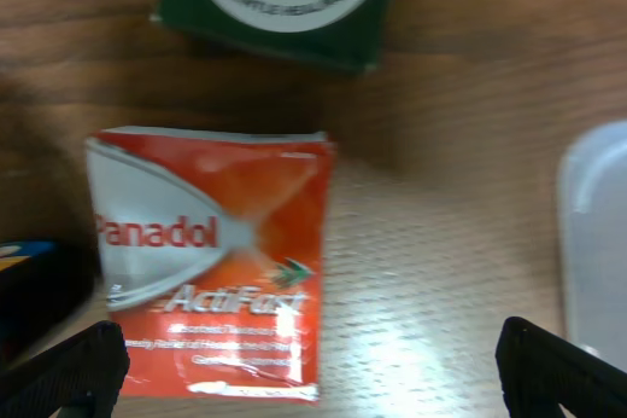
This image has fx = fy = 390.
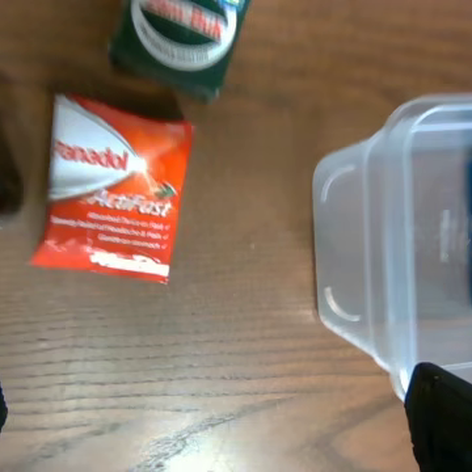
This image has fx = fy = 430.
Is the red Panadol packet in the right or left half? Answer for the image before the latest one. left
